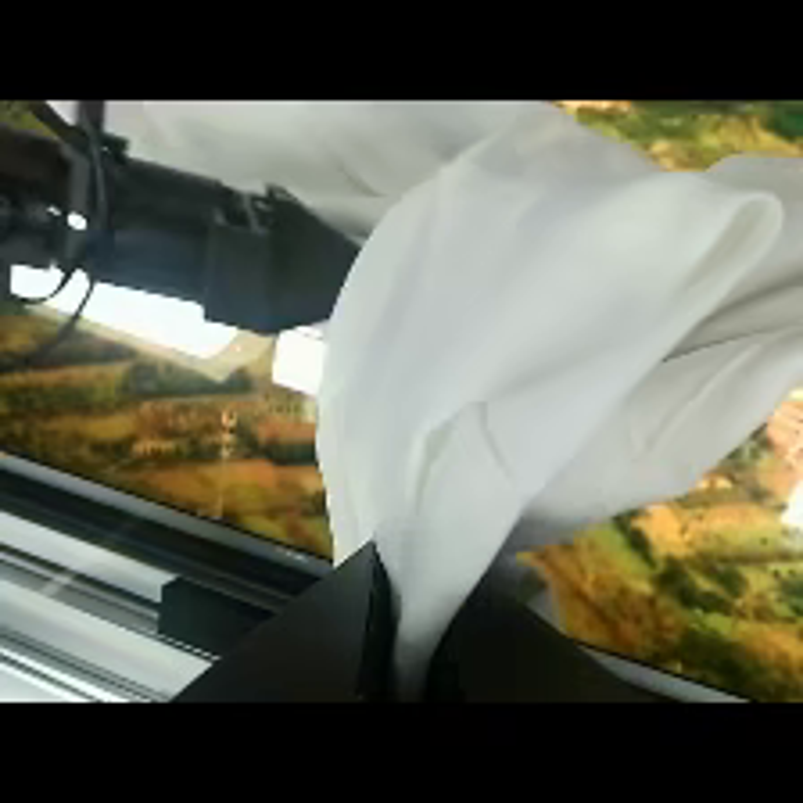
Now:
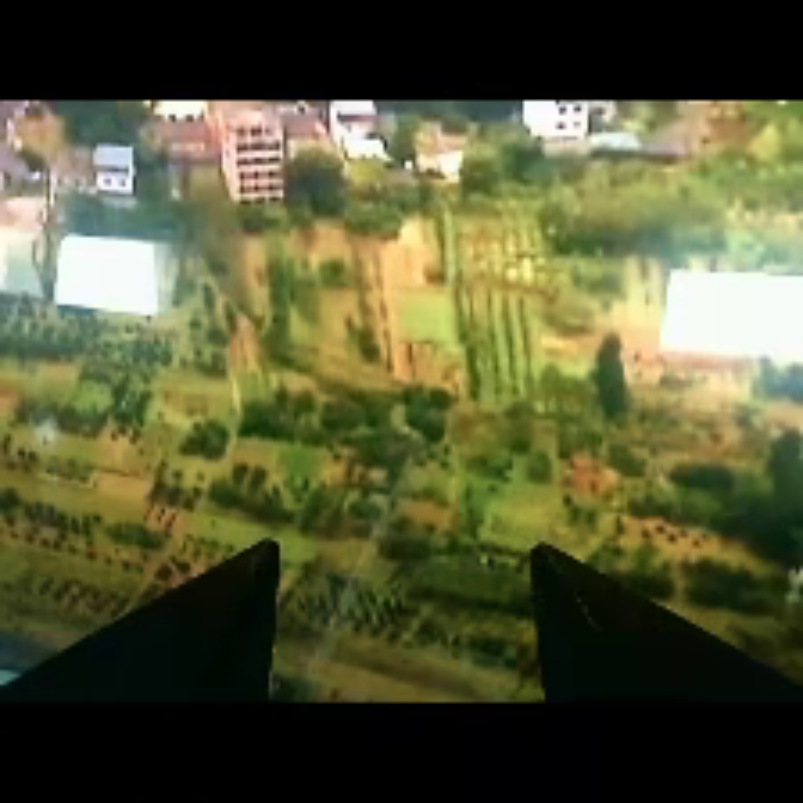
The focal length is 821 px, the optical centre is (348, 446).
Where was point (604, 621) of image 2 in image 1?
on the gripper
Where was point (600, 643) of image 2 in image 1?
on the gripper
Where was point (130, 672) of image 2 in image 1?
on the gripper
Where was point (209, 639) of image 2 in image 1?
on the gripper
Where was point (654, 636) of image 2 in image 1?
on the gripper
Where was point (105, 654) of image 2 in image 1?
on the gripper
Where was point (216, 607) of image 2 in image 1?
on the gripper
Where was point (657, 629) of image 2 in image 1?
on the gripper
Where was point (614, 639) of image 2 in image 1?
on the gripper
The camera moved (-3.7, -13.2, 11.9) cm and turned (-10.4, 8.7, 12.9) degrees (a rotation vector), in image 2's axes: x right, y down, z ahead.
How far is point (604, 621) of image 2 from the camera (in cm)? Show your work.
Match in image 1: it moves with the camera, so can't triangulate
Depth by eye ≈ 12.8 cm
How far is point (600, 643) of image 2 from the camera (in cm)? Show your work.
Match in image 1: it moves with the camera, so can't triangulate
Depth by eye ≈ 12.9 cm
